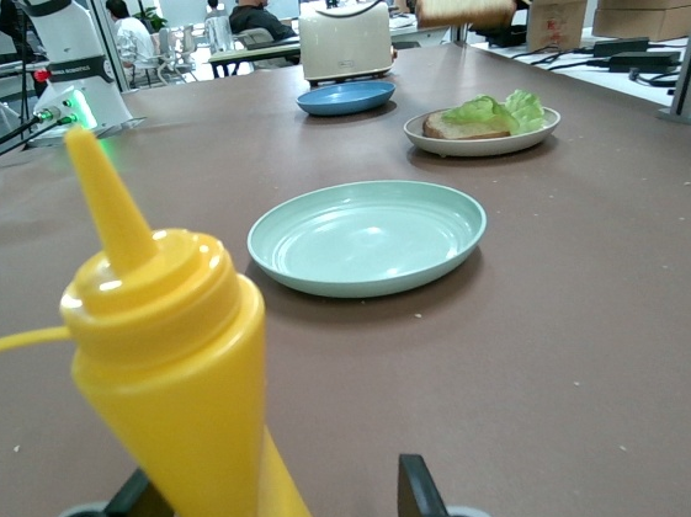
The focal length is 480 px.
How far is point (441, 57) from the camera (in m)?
1.37
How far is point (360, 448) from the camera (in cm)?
23.7
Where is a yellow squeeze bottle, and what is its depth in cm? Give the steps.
Position in the image: (163, 319)
Edge pixels: (83, 392), (264, 343)
Span in pixels = sqrt((264 - 83)^2 + (392 - 343)^2) = 188 px
Physical span ≈ 3.5 cm
Depth = focal length * physical span / span in pixels = 480 * 3.5 / 188 = 8.9 cm
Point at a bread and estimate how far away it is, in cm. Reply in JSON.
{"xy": [436, 128], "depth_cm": 63.6}
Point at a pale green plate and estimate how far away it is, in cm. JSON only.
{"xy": [371, 239], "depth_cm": 41.8}
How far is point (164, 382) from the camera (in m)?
0.09
